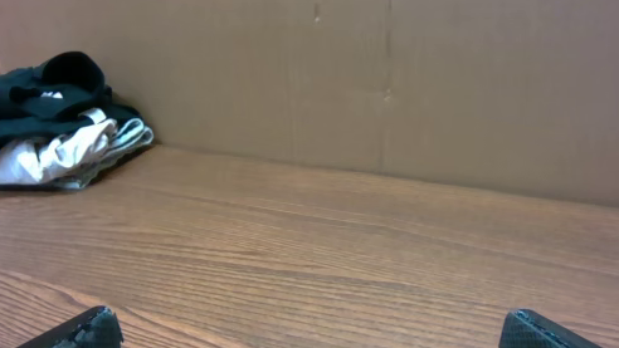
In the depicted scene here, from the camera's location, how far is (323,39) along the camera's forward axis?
577 millimetres

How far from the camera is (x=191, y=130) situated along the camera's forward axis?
73.4cm

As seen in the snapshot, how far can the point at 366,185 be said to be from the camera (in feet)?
2.001

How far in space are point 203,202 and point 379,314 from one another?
299mm

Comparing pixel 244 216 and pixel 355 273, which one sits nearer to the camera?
pixel 355 273

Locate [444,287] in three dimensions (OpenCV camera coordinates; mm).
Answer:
(132, 111, 396)

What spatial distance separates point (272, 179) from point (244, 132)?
0.116 metres

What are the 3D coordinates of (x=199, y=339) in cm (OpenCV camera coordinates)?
(-9.1, 13.8, 33.5)

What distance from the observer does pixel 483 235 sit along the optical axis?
1.585 ft

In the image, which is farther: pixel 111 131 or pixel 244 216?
pixel 111 131

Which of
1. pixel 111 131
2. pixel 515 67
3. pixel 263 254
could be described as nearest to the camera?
pixel 263 254

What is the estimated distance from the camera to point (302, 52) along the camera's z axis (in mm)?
594

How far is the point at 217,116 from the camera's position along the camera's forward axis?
0.700 m

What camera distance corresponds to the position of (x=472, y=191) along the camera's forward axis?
1.939 ft

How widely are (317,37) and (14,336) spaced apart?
48.3cm

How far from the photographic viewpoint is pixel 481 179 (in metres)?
0.596

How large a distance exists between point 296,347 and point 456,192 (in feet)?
1.179

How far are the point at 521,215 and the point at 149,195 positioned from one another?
0.506 m

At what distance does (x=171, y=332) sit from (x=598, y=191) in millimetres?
559

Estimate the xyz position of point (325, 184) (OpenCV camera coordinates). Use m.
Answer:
(0.024, 0.015, 0.615)

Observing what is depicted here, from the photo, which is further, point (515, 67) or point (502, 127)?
point (502, 127)

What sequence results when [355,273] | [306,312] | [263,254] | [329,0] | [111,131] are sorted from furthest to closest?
[111,131] > [329,0] > [263,254] > [355,273] > [306,312]

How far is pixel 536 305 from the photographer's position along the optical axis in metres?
0.371
